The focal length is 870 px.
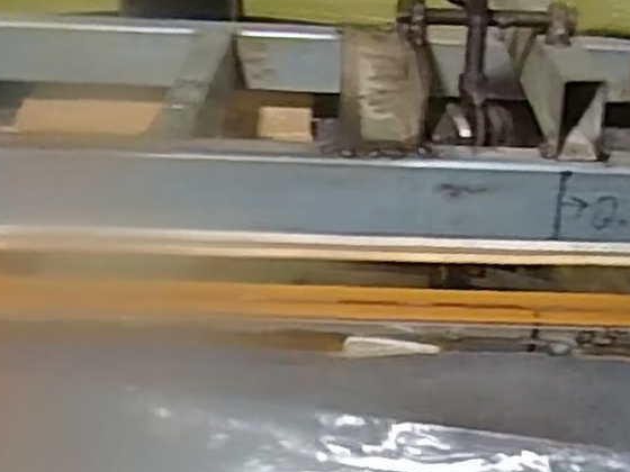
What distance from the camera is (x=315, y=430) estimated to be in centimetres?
43.1

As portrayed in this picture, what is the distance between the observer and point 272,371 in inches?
18.19

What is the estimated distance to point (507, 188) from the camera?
392 mm

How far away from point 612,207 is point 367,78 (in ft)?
0.503

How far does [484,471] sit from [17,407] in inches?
8.78

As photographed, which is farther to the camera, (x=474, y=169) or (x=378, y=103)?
(x=378, y=103)

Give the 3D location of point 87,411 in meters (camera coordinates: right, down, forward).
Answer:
(-0.109, 0.085, 0.433)

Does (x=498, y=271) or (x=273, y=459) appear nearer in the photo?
(x=273, y=459)

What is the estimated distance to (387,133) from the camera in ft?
1.332

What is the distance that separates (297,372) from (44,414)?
0.124m

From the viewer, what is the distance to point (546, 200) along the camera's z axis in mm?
393

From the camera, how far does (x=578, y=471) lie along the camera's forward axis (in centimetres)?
39.6

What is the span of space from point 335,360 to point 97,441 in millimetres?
127

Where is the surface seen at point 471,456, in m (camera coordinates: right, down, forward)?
(0.074, 0.105, 0.411)

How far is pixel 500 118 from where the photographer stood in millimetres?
407

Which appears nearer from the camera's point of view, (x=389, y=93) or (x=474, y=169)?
(x=474, y=169)

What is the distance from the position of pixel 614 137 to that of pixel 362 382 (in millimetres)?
278

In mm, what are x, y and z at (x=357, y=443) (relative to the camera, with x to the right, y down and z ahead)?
(21, 100, 421)

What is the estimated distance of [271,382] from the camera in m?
0.456

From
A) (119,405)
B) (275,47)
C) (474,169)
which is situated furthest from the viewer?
(275,47)

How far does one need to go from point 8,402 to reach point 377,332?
18.2 centimetres

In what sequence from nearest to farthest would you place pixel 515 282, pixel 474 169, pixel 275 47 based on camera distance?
pixel 474 169 < pixel 515 282 < pixel 275 47

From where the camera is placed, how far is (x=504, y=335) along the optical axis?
456 millimetres
